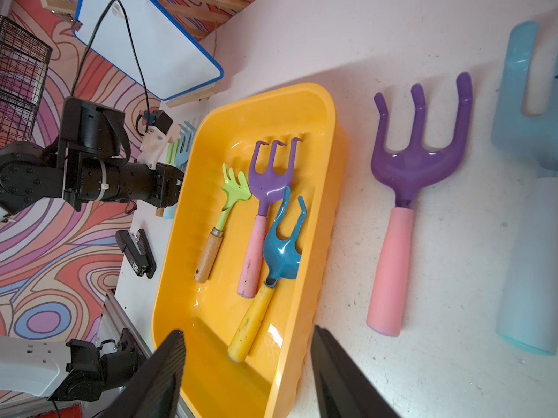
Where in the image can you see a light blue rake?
(540, 181)

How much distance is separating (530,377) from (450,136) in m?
0.172

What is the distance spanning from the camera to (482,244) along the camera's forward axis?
20.1cm

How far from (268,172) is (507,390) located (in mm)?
280

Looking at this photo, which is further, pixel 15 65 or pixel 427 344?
pixel 15 65

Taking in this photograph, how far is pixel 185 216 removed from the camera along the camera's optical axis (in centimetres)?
38.1

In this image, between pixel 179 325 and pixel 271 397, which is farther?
pixel 179 325

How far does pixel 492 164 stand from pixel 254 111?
250mm

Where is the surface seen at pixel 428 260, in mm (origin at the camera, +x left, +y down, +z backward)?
(-126, 42, -219)

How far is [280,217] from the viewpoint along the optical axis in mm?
313

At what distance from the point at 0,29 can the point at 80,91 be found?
0.171m

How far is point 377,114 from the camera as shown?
0.274 m

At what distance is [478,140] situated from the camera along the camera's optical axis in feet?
0.711

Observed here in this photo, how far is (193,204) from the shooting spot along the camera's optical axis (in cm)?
38.9

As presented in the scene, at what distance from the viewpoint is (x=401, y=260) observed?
217 mm

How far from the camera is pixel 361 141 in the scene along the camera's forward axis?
10.92 inches

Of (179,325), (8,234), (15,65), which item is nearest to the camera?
(179,325)

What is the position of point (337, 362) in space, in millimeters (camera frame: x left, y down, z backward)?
(-18, 45, -76)
